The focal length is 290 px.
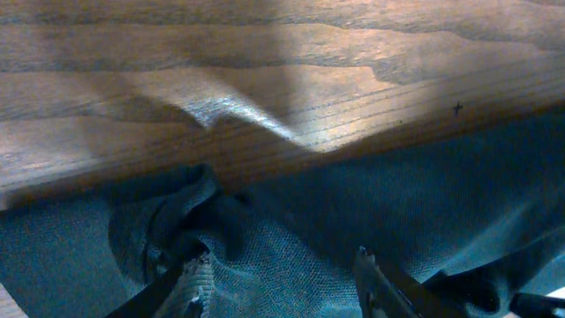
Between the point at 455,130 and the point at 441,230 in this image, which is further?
the point at 455,130

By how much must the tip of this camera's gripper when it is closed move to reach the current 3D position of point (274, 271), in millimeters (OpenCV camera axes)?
(-2, 5, 4)

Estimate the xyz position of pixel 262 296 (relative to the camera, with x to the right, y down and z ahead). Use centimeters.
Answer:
(-0.8, 4.9, 10.2)

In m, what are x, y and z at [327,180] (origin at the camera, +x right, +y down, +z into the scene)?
(0.018, 0.009, 0.125)

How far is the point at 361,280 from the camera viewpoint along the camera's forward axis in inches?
3.46

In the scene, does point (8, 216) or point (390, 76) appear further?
point (390, 76)

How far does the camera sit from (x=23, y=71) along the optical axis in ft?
0.290

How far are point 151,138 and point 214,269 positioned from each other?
0.053 metres

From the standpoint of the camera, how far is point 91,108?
0.097m

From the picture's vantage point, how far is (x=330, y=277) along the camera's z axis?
101mm

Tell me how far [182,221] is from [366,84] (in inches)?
3.68

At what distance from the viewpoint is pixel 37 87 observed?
3.58 inches

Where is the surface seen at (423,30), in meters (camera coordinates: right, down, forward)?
(0.060, -0.056, 0.123)

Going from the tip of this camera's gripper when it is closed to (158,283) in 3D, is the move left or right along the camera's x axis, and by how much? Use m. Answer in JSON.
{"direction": "left", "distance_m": 0.029}

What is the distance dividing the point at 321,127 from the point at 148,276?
0.287 ft

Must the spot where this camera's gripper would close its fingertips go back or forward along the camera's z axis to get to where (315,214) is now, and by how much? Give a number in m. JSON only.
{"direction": "forward", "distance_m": 0.021}

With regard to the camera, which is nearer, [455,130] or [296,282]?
[296,282]

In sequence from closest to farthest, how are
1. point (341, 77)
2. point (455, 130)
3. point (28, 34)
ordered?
1. point (28, 34)
2. point (341, 77)
3. point (455, 130)

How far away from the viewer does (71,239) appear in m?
0.100

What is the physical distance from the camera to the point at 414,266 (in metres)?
0.117

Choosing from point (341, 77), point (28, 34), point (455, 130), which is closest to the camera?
point (28, 34)

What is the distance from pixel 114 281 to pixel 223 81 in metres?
0.087

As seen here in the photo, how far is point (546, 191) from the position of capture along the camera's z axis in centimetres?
14.4

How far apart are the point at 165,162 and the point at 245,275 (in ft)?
0.173

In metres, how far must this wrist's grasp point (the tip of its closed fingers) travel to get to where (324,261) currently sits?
0.017

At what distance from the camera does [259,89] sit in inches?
4.42
